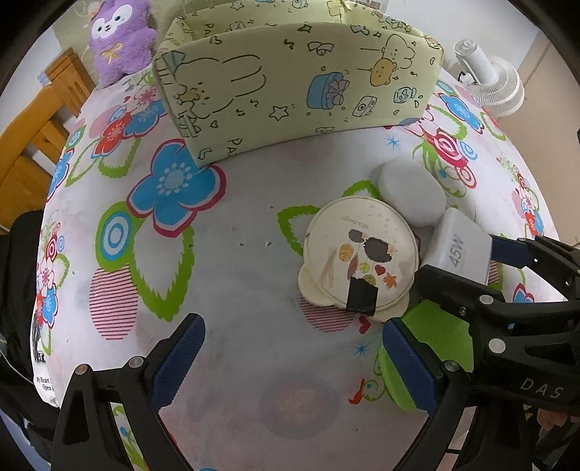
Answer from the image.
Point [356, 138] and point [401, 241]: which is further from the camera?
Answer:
Point [356, 138]
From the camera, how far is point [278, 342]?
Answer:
About 12.1 centimeters
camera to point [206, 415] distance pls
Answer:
About 10.5 centimeters
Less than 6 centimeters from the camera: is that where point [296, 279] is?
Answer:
No
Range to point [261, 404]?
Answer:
About 11.0 centimeters
